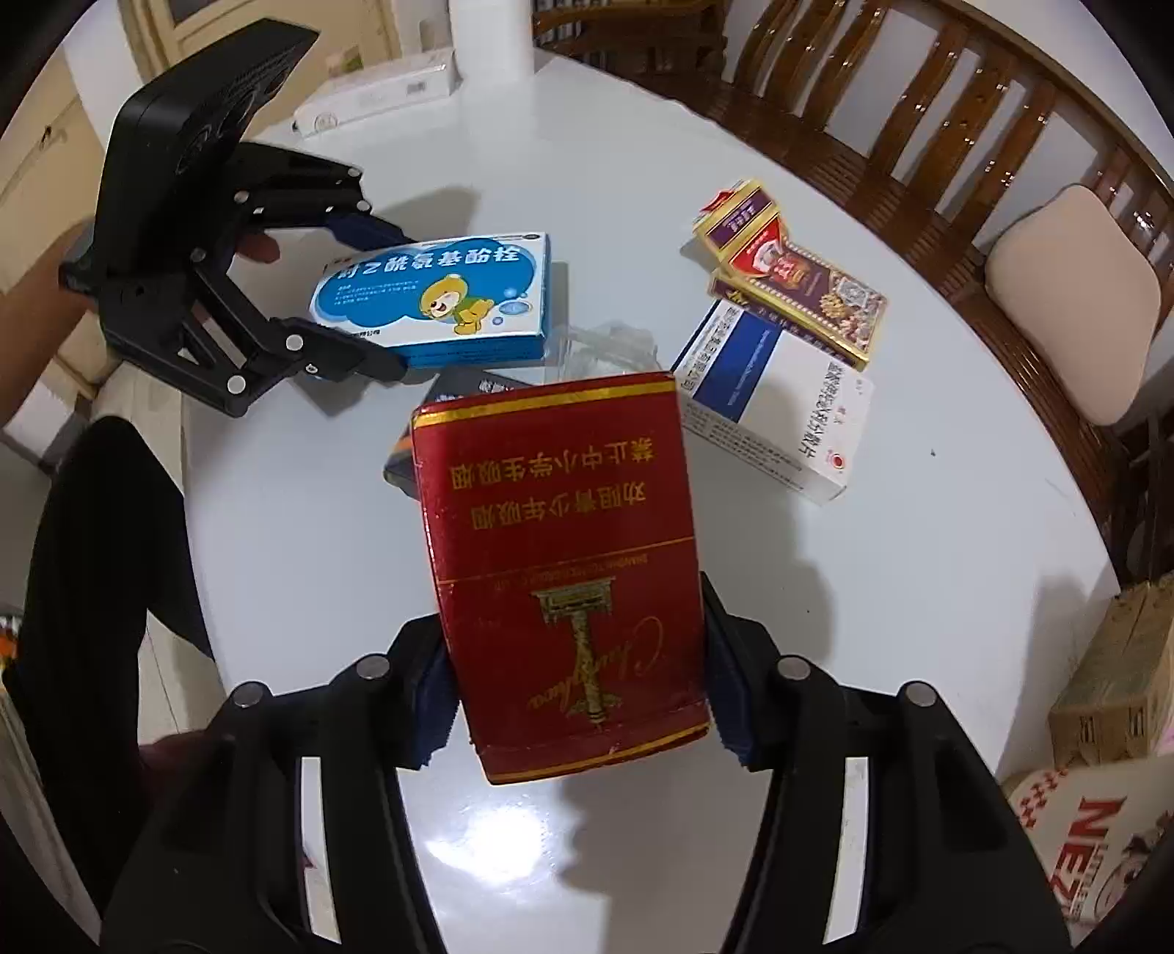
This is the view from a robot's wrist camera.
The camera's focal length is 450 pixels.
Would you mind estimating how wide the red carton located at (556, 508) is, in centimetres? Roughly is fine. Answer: 5 centimetres
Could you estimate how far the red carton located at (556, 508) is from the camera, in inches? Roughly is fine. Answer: 3 inches
